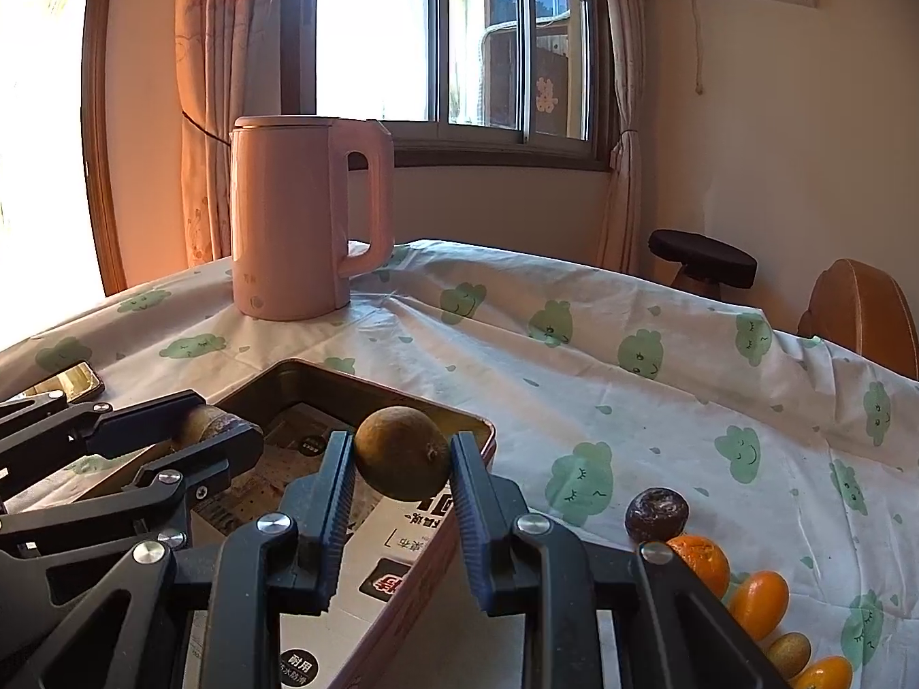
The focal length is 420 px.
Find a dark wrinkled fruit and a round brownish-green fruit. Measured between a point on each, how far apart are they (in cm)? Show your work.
Dark wrinkled fruit: at (656, 515), depth ~ 17.6 cm
Round brownish-green fruit: at (402, 454), depth ~ 10.7 cm
Gap in the image plane ~ 15.1 cm
Depth gap = 17.6 - 10.7 = 6.9 cm
Straight-line distance = sqrt(gap in the image plane**2 + depth gap**2) = sqrt(15.1**2 + 6.9**2) = 16.6 cm
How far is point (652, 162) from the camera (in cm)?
199.5
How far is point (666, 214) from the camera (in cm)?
205.4
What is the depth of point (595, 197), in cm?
200.0
